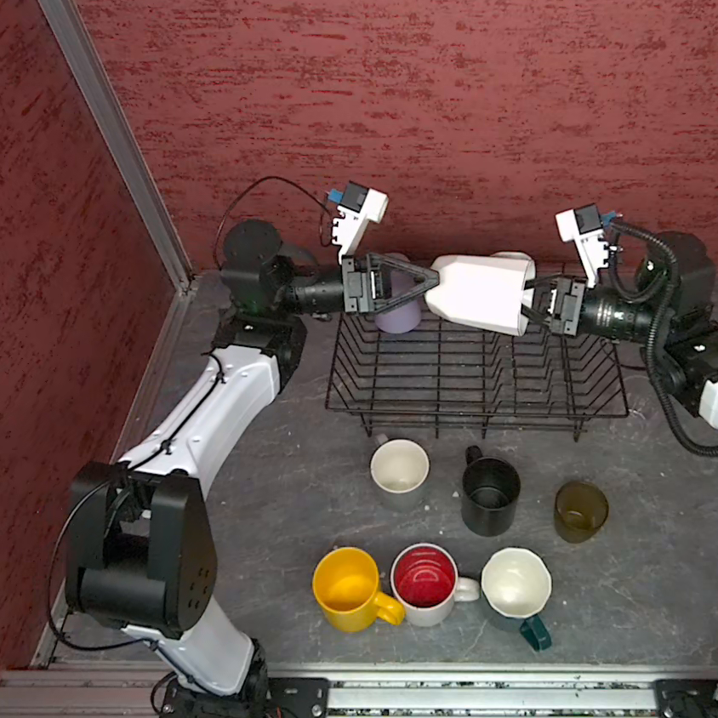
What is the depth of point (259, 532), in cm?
90.3
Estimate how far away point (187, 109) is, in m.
0.994
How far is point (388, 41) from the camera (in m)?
0.903
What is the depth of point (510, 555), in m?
0.771
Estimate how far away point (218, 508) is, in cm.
92.5
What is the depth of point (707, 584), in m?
0.865
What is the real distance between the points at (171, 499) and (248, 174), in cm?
76.1
